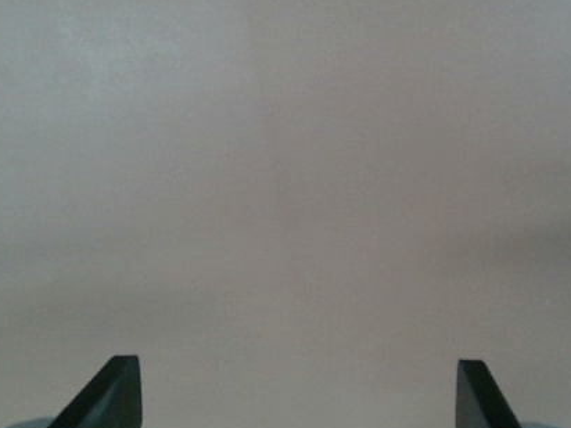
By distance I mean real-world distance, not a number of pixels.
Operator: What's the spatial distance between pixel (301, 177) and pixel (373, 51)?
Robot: 15.1cm
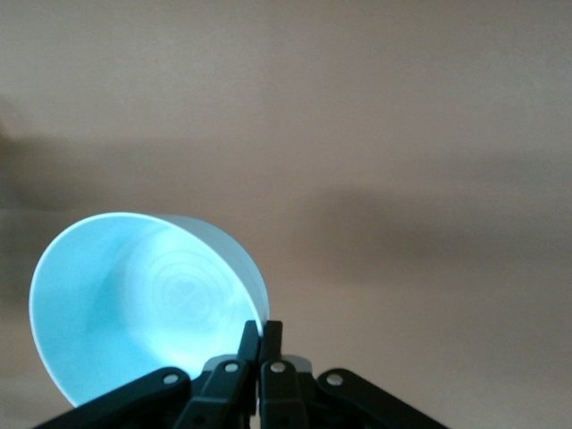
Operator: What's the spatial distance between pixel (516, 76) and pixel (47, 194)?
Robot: 62.0cm
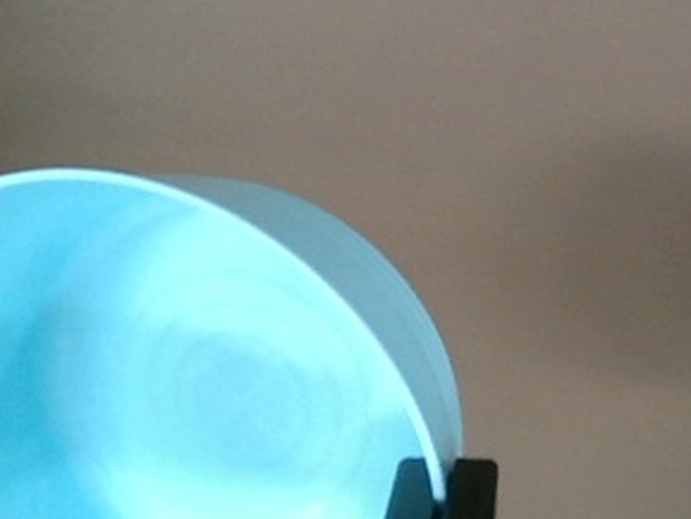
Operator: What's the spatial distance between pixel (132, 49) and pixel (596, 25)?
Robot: 23.8cm
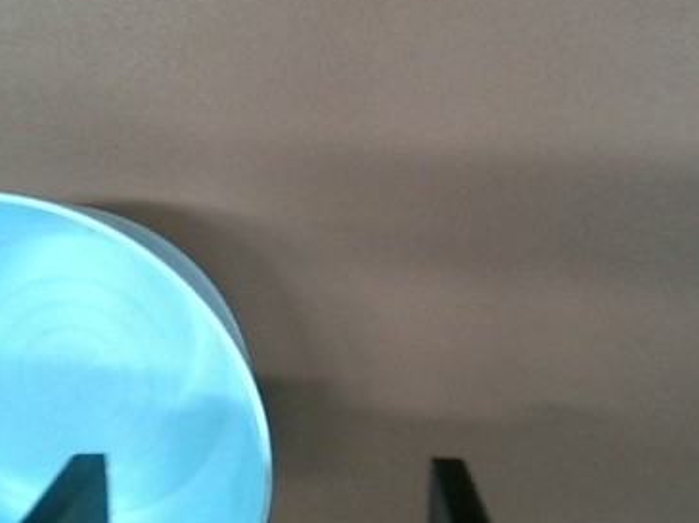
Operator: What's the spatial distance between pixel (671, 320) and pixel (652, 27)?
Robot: 7.5cm
